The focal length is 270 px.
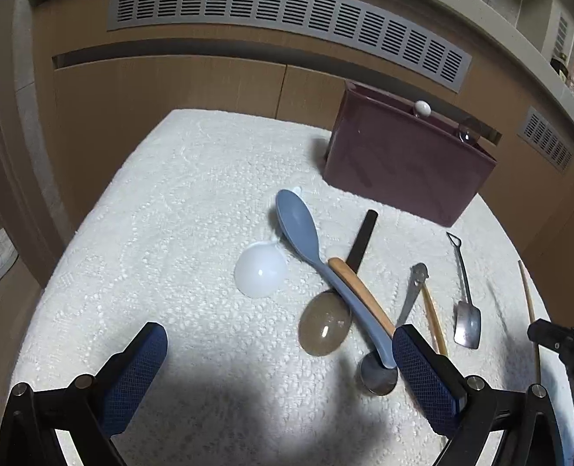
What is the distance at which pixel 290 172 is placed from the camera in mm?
284

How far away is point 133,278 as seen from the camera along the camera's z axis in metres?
0.155

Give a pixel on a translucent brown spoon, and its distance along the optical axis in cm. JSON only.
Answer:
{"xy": [324, 327], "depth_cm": 16.1}

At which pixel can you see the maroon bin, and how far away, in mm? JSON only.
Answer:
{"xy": [403, 165], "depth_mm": 248}

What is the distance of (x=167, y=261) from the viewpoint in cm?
17.1

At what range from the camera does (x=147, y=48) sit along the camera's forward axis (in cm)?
30.6

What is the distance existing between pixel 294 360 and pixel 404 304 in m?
0.101

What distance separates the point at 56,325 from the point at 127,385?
0.343 ft

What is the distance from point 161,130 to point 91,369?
292 millimetres

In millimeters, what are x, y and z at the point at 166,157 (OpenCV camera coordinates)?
(-128, -82, 258)

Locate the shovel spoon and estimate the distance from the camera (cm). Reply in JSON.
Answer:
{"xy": [466, 321], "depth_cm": 18.5}

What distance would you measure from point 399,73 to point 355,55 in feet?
0.254

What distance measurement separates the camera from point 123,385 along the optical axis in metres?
0.062

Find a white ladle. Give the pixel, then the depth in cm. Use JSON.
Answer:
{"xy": [260, 275], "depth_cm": 18.0}

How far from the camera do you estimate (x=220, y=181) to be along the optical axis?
0.250 metres

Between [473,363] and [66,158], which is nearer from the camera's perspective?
[473,363]

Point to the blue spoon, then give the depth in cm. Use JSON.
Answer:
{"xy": [308, 238], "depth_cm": 20.6}

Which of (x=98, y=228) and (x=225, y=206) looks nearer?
(x=98, y=228)

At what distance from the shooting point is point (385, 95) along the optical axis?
267 mm

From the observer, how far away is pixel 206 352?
0.442ft

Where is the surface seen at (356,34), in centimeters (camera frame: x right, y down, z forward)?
(10.4, -29.2, 30.1)

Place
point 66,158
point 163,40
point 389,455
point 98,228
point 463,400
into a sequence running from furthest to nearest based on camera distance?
point 66,158
point 163,40
point 98,228
point 389,455
point 463,400
